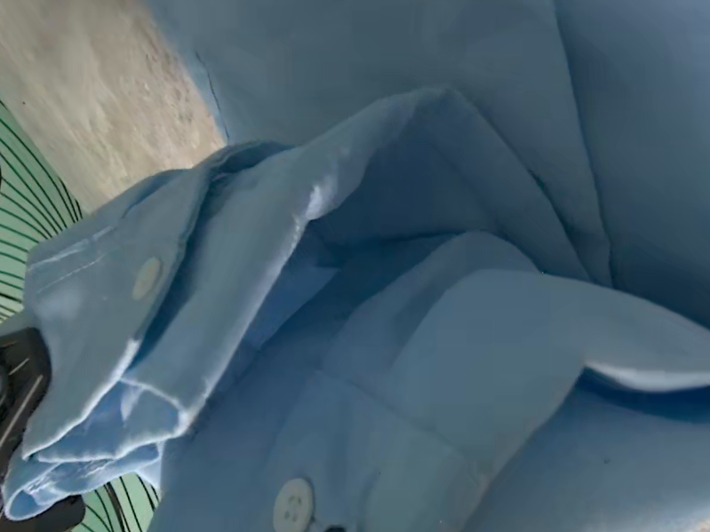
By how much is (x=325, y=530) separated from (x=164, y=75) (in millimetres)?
304

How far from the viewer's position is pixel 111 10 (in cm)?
34.4

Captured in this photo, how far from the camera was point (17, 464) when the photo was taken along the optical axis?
17.9cm

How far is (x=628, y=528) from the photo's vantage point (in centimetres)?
9.1

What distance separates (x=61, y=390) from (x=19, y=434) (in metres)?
0.029

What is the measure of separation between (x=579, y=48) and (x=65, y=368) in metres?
0.154

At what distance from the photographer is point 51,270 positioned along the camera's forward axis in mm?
186

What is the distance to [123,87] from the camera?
1.295ft

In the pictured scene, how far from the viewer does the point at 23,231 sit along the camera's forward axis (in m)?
0.675

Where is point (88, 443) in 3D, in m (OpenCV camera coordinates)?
(-0.066, 0.041, 0.155)

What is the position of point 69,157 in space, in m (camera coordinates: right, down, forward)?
(-0.271, -0.099, 0.575)

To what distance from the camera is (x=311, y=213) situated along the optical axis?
5.04 inches

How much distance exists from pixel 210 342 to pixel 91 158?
0.477 m

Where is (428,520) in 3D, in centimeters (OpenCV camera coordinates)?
(1.0, 3.2, 8.4)

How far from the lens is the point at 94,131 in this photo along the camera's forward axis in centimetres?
48.7

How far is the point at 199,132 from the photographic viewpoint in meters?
0.359
